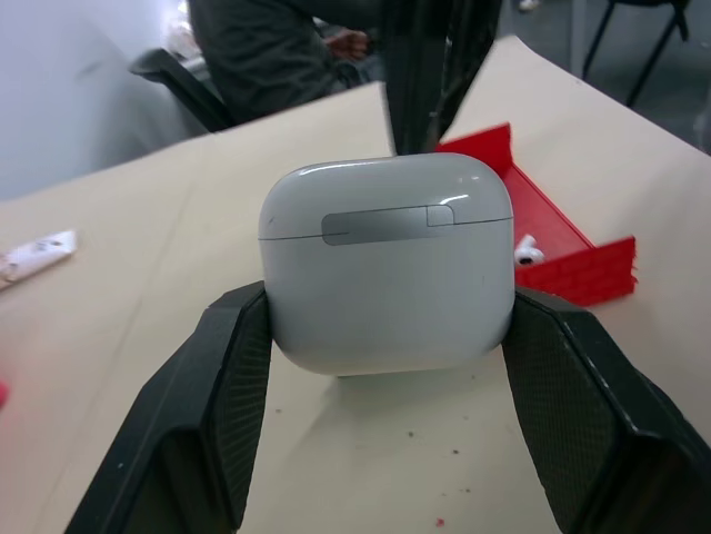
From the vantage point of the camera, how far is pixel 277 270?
0.090 m

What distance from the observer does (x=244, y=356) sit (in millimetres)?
76

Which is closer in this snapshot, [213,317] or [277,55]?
[213,317]

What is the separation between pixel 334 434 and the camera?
0.211m

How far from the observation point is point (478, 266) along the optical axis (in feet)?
0.285

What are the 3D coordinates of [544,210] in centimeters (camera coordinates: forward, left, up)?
(29.2, -13.0, 3.9)

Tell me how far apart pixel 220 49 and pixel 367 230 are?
3.392 ft

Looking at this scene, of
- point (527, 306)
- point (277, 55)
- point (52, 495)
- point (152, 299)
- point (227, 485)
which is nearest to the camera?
point (227, 485)

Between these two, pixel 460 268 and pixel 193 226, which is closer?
pixel 460 268

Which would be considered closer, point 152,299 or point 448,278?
point 448,278

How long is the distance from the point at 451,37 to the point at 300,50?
3.204 feet

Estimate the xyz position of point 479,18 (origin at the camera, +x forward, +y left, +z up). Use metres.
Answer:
(0.110, -0.033, 0.064)

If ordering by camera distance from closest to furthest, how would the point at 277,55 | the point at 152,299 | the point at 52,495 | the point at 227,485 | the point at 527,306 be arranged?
the point at 227,485 → the point at 527,306 → the point at 52,495 → the point at 152,299 → the point at 277,55

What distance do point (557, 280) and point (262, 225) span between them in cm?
16.5

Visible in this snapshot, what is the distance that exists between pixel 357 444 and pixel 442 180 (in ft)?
0.509

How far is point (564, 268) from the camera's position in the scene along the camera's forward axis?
7.97 inches

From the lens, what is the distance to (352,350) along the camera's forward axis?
0.289ft

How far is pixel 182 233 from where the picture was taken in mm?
449

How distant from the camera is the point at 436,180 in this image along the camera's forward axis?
0.282 ft

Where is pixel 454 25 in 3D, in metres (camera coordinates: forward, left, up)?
(0.109, -0.026, 0.062)

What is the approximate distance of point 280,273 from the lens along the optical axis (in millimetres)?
89

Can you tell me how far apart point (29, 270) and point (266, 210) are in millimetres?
488

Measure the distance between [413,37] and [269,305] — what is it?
7.4cm
